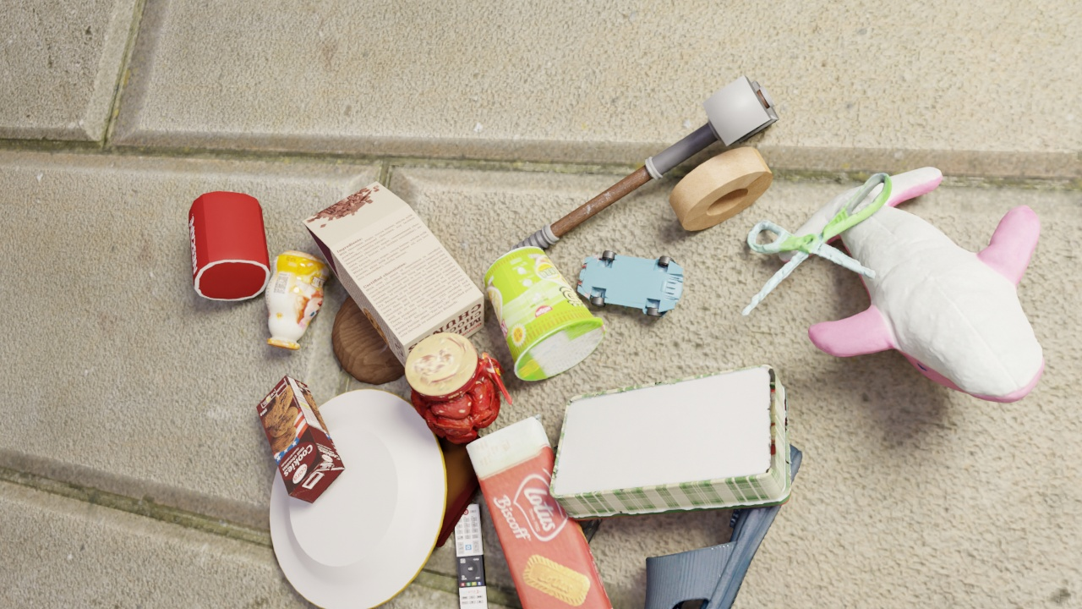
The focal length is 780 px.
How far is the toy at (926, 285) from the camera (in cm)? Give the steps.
Edges: (812, 325), (1031, 390)
Real span ≈ 19.0 cm
Span in the image = √((1031 − 812)² + (390 − 325)²) = 228 px
Depth = focal length × real span / span in the image = 780 × 19.0 / 228 = 65.0 cm
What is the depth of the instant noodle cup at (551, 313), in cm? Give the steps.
Edges: (521, 247), (566, 371)
Real span ≈ 13.0 cm
Span in the image = √((566 − 521)² + (371 − 247)²) = 132 px
Depth = focal length × real span / span in the image = 780 × 13.0 / 132 = 76.8 cm
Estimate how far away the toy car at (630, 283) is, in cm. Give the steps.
Edges: (579, 273), (683, 289)
Real span ≈ 10.5 cm
Span in the image = √((683 − 579)² + (289 − 273)²) = 105 px
Depth = focal length × real span / span in the image = 780 × 10.5 / 105 = 78.0 cm
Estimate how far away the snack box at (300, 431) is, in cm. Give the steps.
Edges: (274, 385), (323, 493)
Real span ≈ 12.6 cm
Span in the image = √((323 − 274)² + (493 − 385)²) = 119 px
Depth = focal length × real span / span in the image = 780 × 12.6 / 119 = 82.6 cm
